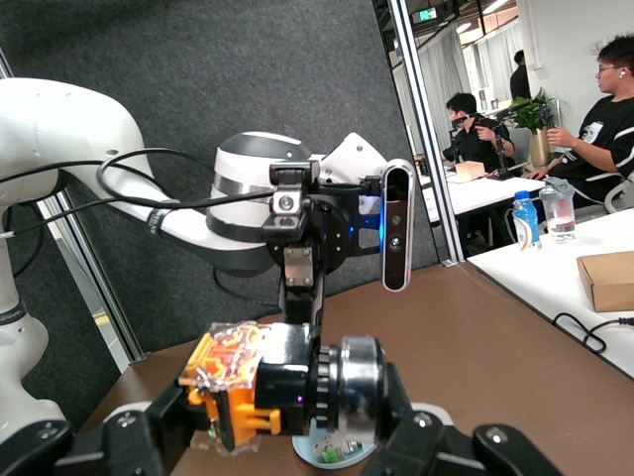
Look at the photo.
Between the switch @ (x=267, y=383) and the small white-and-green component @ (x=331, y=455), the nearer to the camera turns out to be the switch.
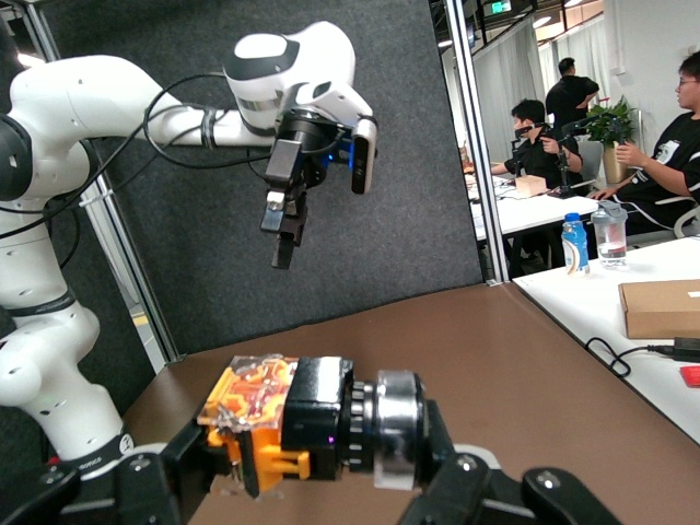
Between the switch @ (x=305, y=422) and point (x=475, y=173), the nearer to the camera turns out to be the switch @ (x=305, y=422).
